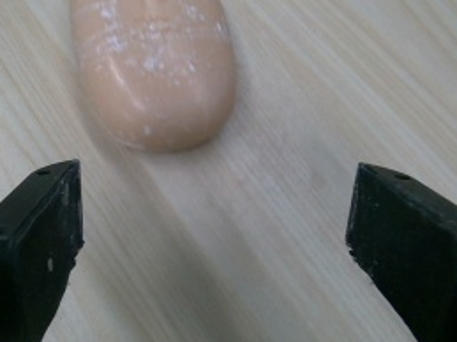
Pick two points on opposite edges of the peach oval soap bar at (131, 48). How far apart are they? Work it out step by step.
Actual size ≈ 5.7 cm
Edges: (74, 48), (232, 48)
Size in the image = 232 − 74 = 158 px
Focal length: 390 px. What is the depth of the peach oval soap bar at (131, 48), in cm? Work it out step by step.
Distance from the camera = focal length × actual size / size in the image = 390 × 5.7 / 158 = 14.1 cm
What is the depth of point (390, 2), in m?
0.179
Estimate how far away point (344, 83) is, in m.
0.166
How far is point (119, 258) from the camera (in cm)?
14.1
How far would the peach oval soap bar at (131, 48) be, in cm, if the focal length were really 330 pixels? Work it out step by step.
Distance from the camera = focal length × actual size / size in the image = 330 × 5.7 / 158 = 11.9 cm
